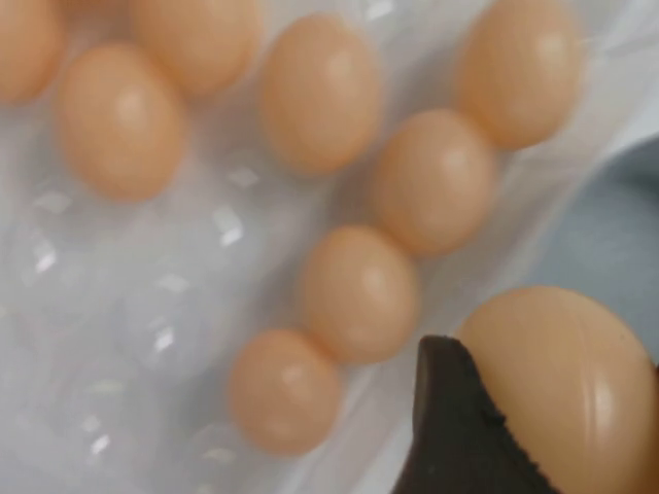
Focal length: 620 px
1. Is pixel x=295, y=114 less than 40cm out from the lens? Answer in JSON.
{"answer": true}
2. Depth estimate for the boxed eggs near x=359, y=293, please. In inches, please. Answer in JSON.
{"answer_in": 8.8}
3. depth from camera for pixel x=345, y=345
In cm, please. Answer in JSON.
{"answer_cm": 22.9}
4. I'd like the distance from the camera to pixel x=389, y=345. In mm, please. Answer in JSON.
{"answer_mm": 229}
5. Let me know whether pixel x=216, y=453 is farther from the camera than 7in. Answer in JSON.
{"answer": true}
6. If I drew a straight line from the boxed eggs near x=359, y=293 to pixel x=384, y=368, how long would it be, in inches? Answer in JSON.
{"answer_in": 2.5}
